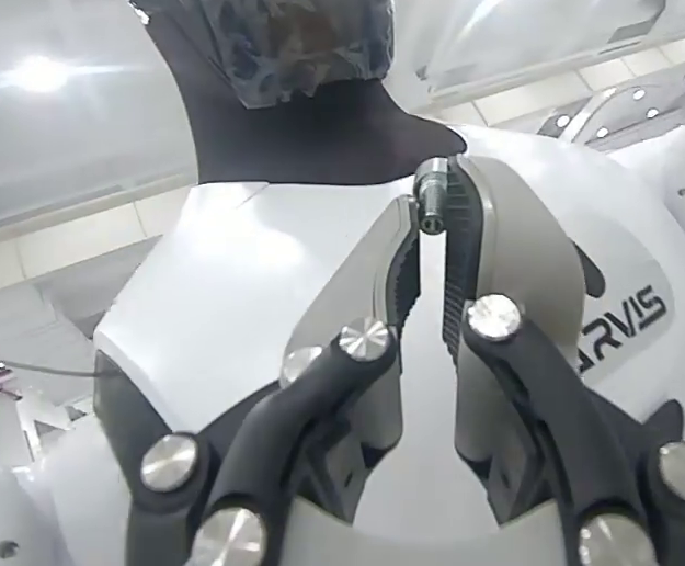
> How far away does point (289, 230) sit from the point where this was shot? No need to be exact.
24 centimetres
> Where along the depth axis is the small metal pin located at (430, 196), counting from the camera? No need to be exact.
12 centimetres
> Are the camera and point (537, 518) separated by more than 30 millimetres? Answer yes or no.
yes
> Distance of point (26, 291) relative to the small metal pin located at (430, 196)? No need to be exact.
530 centimetres
